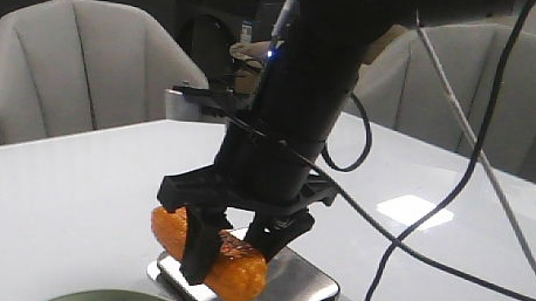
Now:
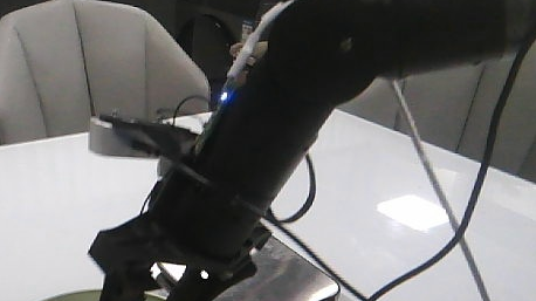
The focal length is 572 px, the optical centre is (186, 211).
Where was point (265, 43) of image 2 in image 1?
moved
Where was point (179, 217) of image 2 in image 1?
moved
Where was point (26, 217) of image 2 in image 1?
[26, 217]
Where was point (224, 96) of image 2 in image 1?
moved
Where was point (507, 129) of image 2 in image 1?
[507, 129]
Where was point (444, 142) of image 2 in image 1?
[443, 142]
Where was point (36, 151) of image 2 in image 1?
[36, 151]
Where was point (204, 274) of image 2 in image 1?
moved
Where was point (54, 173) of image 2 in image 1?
[54, 174]
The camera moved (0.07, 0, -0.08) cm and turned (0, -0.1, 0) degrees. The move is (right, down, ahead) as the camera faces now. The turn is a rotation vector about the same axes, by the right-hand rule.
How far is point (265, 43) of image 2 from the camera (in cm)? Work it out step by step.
In image 1: it moved, so can't triangulate
Depth by eye ≈ 30.7 cm
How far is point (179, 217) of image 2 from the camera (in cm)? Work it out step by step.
In image 1: it moved, so can't triangulate
Depth by eye ≈ 34.4 cm
